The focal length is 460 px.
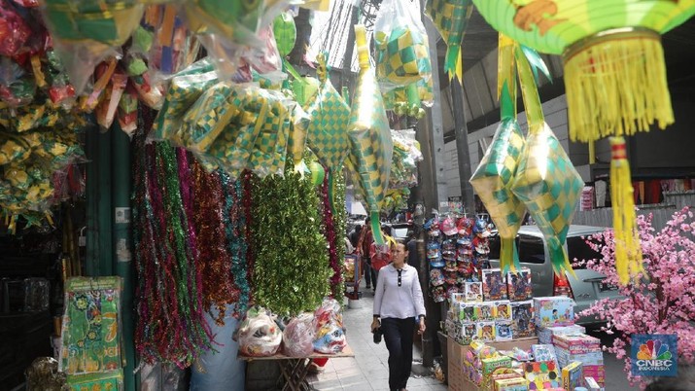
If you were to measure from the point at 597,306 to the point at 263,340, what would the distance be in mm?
2587

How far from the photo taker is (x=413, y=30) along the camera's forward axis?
1.80m

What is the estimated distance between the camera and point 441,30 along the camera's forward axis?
1.50m

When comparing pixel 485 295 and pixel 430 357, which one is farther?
pixel 430 357

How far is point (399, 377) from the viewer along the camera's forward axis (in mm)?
4531

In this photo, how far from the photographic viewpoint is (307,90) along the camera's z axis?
1.95 metres

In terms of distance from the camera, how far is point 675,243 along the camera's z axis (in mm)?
2777

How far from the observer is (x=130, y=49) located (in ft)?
3.76

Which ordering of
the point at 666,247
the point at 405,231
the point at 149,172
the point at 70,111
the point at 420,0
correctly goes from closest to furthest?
the point at 70,111 → the point at 149,172 → the point at 666,247 → the point at 420,0 → the point at 405,231

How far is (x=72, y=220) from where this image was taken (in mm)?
3006

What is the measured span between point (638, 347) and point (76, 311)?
9.49 feet

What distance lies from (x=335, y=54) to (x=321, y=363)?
4.83 meters

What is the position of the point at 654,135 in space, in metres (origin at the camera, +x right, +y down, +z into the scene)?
(7.97, -1.55, 11.81)

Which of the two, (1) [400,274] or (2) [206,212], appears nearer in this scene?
(2) [206,212]

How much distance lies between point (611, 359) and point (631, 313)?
3206 millimetres

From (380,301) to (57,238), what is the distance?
118 inches

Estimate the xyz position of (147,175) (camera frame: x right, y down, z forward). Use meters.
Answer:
(-0.88, -0.09, 2.01)

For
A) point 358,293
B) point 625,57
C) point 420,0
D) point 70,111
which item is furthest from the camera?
point 358,293

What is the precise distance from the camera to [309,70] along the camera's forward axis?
3350 millimetres

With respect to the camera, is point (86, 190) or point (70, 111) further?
point (86, 190)

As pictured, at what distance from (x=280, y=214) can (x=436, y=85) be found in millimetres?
3550

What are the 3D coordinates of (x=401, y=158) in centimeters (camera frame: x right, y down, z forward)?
(28, -19, 232)

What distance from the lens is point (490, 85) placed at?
14453 millimetres
